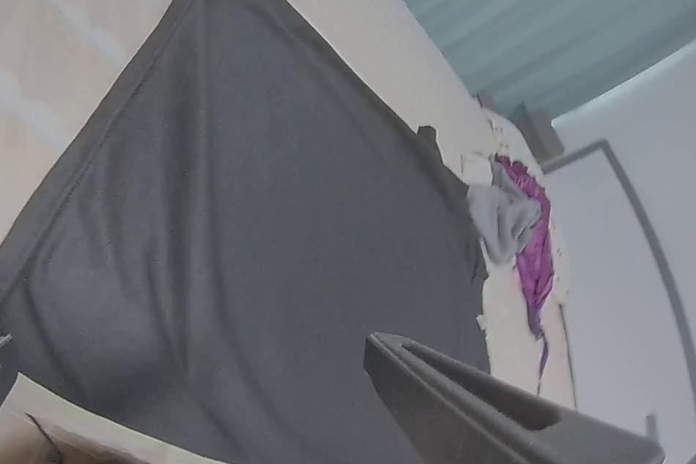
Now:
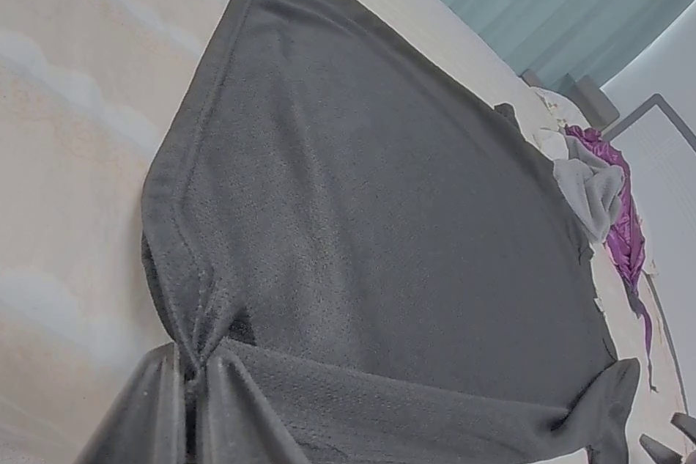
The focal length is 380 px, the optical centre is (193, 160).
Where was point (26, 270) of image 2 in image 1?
out of view
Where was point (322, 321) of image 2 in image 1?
[162, 290]
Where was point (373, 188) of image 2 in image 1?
[245, 191]
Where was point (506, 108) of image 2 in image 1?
[429, 130]
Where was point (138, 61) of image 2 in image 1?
[60, 63]
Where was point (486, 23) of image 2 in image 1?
[454, 39]
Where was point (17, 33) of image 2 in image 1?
out of view
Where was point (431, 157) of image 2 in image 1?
[321, 169]
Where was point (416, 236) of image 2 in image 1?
[276, 236]
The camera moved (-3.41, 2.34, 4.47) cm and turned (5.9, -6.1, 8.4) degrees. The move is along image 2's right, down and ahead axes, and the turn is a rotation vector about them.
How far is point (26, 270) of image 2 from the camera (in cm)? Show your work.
In image 1: out of view, so can't triangulate
Depth by eye ≈ 11.0 cm
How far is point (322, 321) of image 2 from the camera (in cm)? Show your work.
In image 1: (162, 290)
Lens distortion: too large to triangulate
Depth by eye ≈ 13.4 cm
